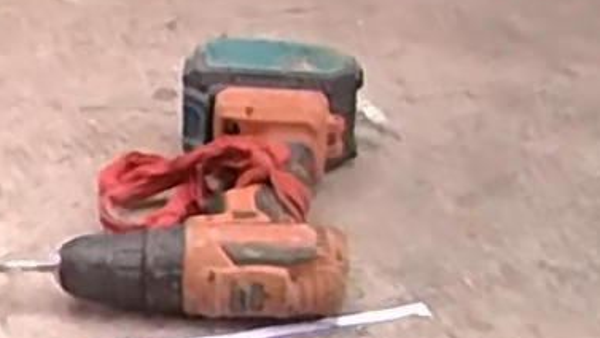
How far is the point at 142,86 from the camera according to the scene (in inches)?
36.41

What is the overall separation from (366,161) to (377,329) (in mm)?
224

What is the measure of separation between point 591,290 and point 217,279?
0.718 feet

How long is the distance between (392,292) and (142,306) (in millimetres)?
143

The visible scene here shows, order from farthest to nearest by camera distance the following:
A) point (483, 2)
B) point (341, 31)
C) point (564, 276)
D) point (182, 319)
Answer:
point (483, 2) > point (341, 31) > point (564, 276) > point (182, 319)

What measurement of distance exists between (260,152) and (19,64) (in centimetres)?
33.5

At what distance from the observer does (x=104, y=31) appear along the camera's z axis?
1055 mm

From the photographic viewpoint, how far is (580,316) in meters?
0.629

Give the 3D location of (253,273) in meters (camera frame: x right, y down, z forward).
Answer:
(-0.024, 0.055, 0.596)

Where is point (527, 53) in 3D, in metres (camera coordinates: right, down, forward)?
(0.214, -0.108, 1.059)

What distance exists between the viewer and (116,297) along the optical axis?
61.2cm

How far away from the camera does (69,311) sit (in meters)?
0.619

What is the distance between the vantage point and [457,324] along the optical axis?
62.1cm

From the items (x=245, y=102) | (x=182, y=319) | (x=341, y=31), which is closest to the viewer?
(x=182, y=319)

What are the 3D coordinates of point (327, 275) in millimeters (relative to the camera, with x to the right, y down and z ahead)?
(14, 55, 593)

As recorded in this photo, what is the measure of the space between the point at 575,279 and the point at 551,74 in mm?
370

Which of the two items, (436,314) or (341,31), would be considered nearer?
(436,314)

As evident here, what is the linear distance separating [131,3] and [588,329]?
2.149 feet

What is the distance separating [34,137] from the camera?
2.681 feet

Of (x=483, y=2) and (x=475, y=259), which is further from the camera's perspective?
(x=483, y=2)

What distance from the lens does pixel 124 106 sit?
0.896m

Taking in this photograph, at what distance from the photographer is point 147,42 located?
1014 millimetres
